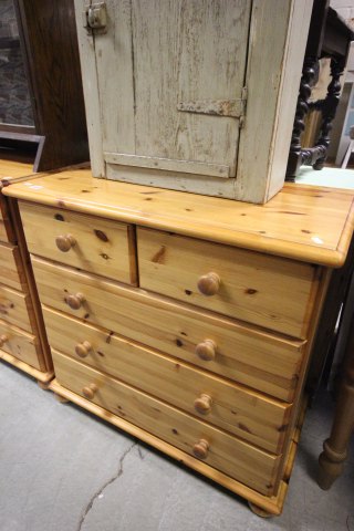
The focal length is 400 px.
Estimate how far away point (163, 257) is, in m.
0.935
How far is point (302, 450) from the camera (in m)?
1.314
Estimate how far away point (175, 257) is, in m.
0.916
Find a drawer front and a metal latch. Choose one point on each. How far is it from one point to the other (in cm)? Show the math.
Drawer front: pixel (176, 329), depth ~ 100.7 cm
Metal latch: pixel (216, 106), depth ~ 94.3 cm
Offset in the image plane ~ 54.4 cm
Depth offset = 100.7 - 94.3 = 6.4 cm
Distance = sqrt(offset in the image plane**2 + depth offset**2) = sqrt(54.4**2 + 6.4**2) = 54.8 cm
